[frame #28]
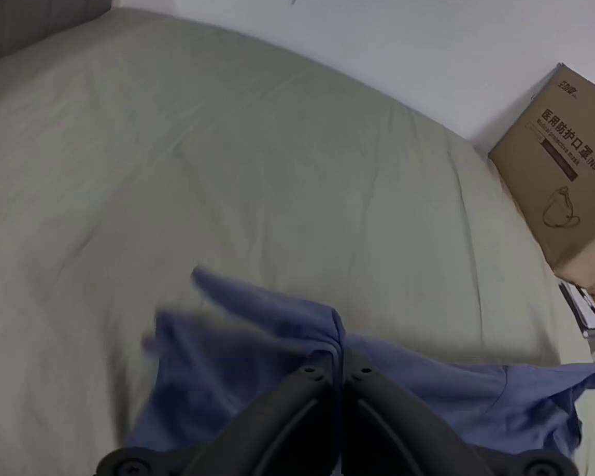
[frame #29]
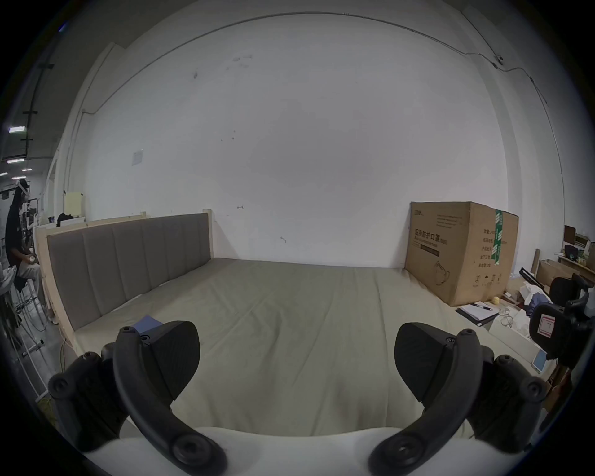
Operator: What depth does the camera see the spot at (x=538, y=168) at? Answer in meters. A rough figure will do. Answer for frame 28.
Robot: 0.71 meters.
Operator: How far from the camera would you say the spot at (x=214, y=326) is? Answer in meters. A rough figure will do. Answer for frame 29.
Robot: About 0.50 meters.
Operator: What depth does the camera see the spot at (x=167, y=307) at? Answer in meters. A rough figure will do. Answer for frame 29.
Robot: About 0.56 meters.
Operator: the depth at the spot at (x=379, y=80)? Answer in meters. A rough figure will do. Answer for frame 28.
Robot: Approximately 0.85 meters.
